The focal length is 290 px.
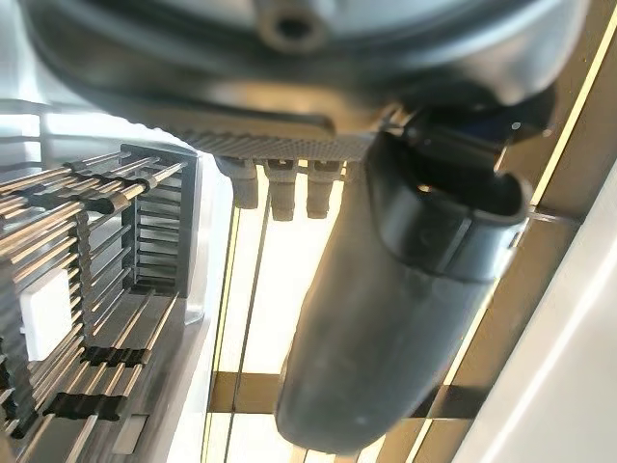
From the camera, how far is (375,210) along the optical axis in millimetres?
54

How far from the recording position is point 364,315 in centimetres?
6.2

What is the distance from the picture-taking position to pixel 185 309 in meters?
0.469

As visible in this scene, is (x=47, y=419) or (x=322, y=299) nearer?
(x=322, y=299)

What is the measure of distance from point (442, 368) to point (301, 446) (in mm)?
51

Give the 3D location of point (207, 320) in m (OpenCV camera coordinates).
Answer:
(-0.198, 0.131, 0.511)

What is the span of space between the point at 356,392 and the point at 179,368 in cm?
42.6

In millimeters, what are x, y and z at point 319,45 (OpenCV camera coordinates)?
(0, -30, 44)

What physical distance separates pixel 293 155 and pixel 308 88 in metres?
0.030

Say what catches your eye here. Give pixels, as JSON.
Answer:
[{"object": "dish rack", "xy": [88, 251]}]

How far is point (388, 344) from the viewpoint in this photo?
2.47 inches

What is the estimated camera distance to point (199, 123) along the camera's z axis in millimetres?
60

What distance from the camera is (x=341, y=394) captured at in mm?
73

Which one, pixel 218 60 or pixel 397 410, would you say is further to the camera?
pixel 397 410

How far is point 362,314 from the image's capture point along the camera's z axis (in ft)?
0.203

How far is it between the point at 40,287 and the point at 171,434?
8.92 inches

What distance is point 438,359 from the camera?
64 mm

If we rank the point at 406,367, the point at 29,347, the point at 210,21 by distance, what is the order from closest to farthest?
the point at 210,21 < the point at 406,367 < the point at 29,347
